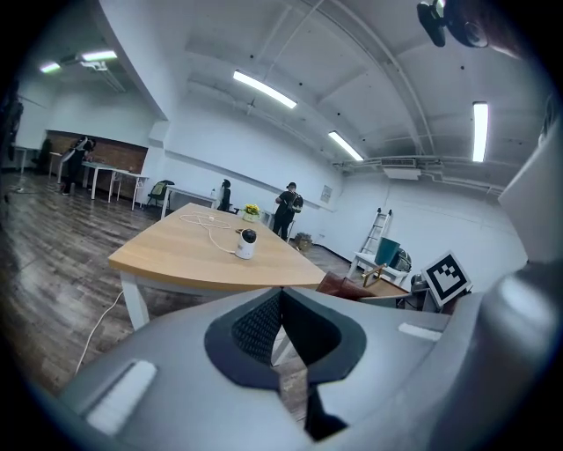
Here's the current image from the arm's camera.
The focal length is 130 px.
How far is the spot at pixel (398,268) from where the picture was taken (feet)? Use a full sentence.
The distance between the camera and the spot at pixel (398,268) comes out to 3.9 ft.
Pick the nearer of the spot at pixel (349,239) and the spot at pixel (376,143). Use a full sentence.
Weighing the spot at pixel (349,239) against the spot at pixel (376,143) for camera distance, the nearer is the spot at pixel (376,143).
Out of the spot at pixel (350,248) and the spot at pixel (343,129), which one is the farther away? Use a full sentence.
Looking at the spot at pixel (350,248) and the spot at pixel (343,129), the one further back is the spot at pixel (350,248).
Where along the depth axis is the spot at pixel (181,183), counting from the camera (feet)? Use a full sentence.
The spot at pixel (181,183) is at a depth of 8.9 ft.
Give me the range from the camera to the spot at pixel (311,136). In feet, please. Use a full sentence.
The z-distance from the camera to the spot at pixel (311,136) is 10.9 ft.
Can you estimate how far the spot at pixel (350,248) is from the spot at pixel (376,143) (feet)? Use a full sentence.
Measured in 3D, the distance from the spot at pixel (376,143) to the spot at pixel (350,248) is 10.3 ft.
